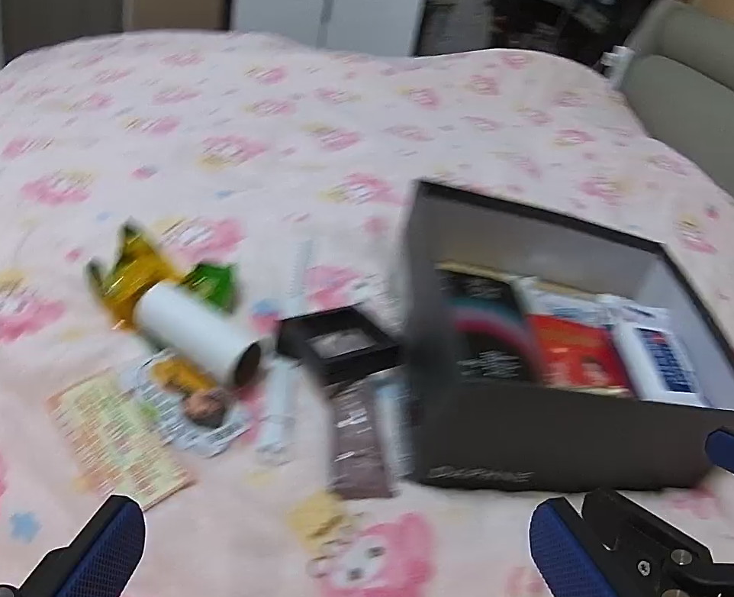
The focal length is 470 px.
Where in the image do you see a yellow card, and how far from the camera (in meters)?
(115,438), 0.261 meters

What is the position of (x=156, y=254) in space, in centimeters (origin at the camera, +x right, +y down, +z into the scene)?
(-17.4, -4.1, 36.5)

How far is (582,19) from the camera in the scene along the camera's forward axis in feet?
5.674

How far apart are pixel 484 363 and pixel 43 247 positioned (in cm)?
41.3

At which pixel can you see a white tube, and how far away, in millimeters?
[199,331], 313 millimeters

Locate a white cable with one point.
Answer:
(279,411)

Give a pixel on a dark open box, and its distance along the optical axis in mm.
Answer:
(558, 438), 268 mm

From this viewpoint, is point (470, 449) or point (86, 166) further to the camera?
point (86, 166)

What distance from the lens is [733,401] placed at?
31.7 centimetres

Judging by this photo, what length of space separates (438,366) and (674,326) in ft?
1.032

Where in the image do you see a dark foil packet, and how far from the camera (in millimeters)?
(363, 442), 298 millimeters

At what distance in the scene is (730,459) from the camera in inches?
6.59

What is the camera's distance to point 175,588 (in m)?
0.201

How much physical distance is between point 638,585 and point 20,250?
50.0 centimetres

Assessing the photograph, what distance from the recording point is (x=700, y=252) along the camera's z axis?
0.601 m

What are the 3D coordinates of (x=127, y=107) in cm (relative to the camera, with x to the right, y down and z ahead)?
(-39.2, -33.9, 67.6)

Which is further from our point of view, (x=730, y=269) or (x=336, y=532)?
(x=730, y=269)

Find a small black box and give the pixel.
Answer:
[336, 346]

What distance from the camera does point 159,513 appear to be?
23.2 cm

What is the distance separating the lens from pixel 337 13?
1.732 metres

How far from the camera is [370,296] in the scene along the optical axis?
16.67 inches

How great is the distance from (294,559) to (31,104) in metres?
0.911
